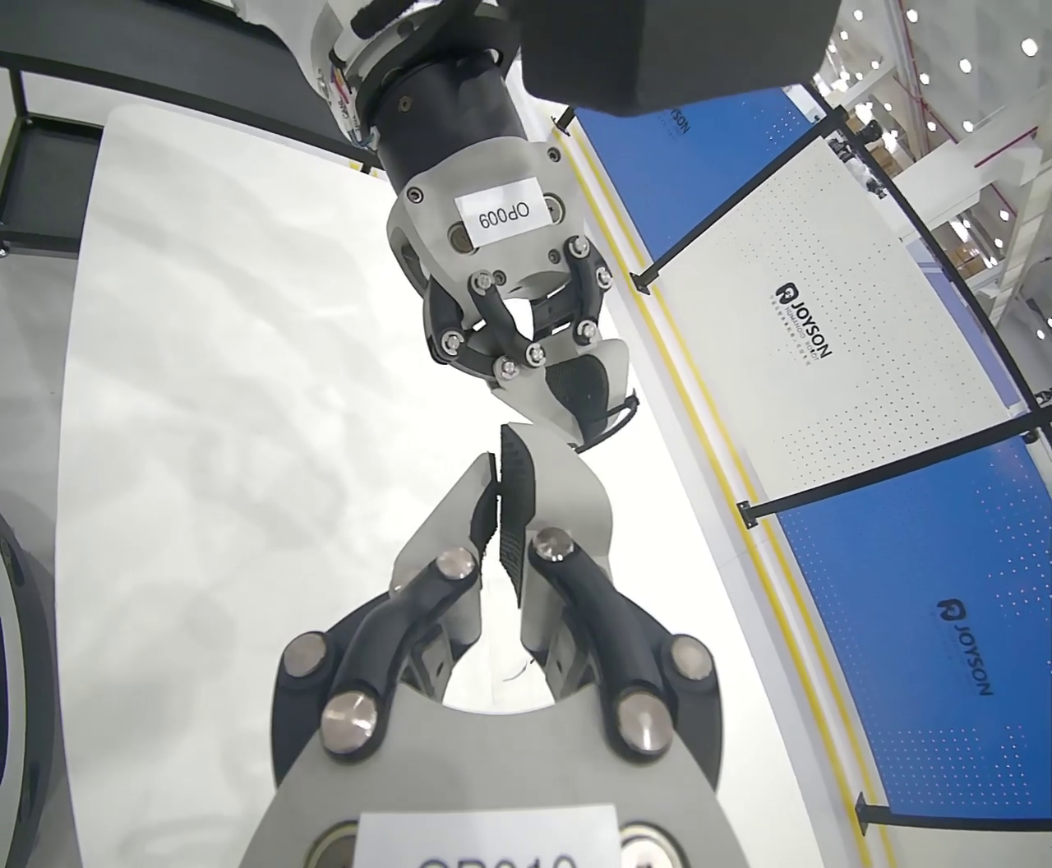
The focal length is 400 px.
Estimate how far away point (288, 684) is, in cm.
6.6
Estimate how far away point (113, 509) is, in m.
0.200
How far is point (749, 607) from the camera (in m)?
1.664
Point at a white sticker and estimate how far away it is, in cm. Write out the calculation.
Pixel: (513, 209)
Endpoints: (496, 187), (511, 236)
Apparent span = √((511 - 496)² + (236 - 187)²) = 51 px
Real span ≈ 1.8 cm
Depth = focal length × real span / apparent span = 400 × 1.8 / 51 = 14.1 cm
